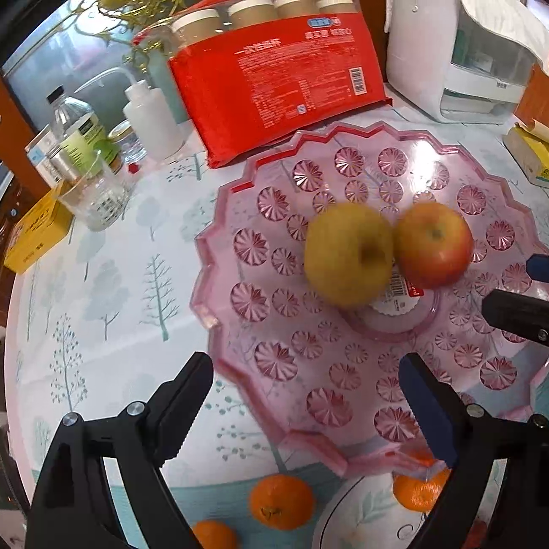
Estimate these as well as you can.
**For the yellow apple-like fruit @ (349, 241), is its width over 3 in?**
No.

